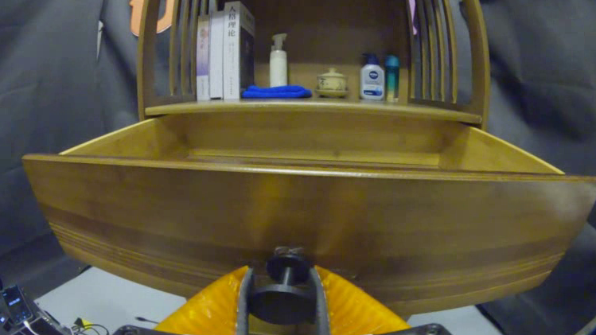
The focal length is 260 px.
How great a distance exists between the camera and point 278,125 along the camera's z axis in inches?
16.37

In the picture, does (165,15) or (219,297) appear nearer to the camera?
(219,297)

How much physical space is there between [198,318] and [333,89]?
0.590 metres

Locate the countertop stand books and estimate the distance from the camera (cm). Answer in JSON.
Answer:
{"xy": [224, 52], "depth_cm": 49.8}

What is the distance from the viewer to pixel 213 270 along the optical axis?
0.153 meters

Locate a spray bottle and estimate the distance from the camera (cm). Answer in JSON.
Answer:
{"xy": [278, 62], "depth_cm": 59.3}

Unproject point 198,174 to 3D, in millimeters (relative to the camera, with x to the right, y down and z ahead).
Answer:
(-52, 4, 128)

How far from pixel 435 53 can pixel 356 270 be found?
0.539 meters

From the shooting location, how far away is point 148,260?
0.159 metres

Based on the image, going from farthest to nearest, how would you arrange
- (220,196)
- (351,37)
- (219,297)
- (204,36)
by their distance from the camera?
(351,37) → (204,36) → (220,196) → (219,297)

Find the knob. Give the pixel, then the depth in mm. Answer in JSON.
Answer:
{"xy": [281, 301], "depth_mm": 107}

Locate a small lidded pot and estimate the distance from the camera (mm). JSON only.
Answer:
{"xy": [333, 83], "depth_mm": 577}

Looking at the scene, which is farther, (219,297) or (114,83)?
(114,83)

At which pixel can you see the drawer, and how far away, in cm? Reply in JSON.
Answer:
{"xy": [310, 221], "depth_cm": 13.3}

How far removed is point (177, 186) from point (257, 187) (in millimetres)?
48

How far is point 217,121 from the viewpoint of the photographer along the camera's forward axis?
422 millimetres

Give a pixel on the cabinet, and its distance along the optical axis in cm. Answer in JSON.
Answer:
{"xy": [310, 110], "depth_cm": 34.1}

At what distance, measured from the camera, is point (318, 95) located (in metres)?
0.652

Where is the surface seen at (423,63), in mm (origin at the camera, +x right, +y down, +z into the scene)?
(300, -281, 505)

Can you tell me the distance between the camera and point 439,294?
0.149 m

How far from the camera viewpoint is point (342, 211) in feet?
0.423

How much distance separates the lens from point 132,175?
134mm

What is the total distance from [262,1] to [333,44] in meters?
0.252
